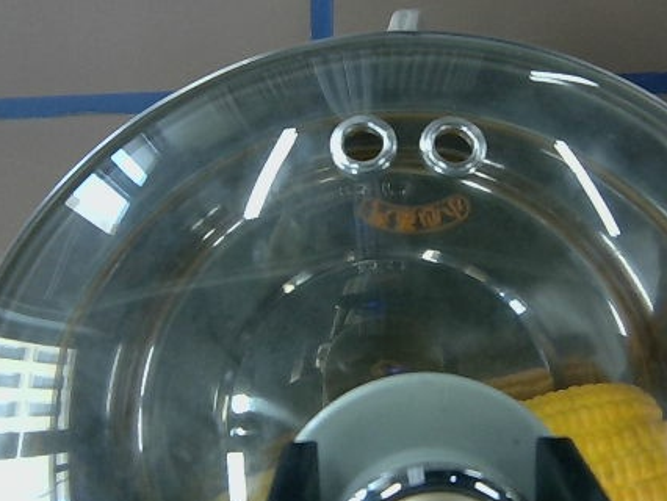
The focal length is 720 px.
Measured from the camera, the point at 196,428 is 0.267 metres away.
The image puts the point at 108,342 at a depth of 0.240 metres.
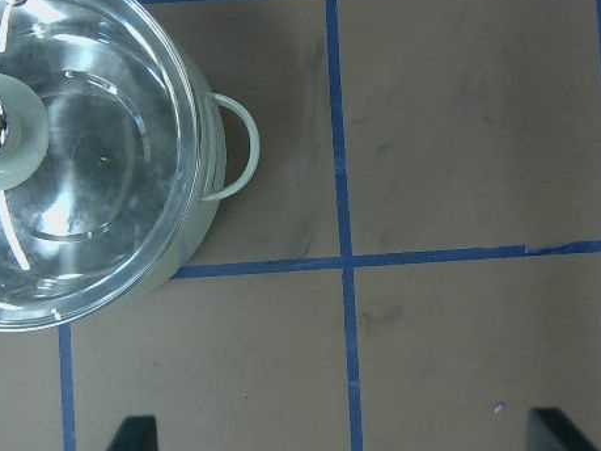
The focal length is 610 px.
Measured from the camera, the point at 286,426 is 0.517 metres away.
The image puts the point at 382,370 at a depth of 0.517 metres.
